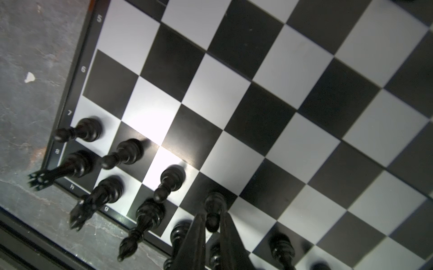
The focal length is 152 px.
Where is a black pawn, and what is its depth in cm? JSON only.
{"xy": [214, 202], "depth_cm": 10.0}
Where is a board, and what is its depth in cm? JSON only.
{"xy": [257, 117], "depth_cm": 9.3}
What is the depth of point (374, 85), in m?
0.083
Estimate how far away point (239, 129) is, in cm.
9.6
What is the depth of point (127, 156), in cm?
9.8
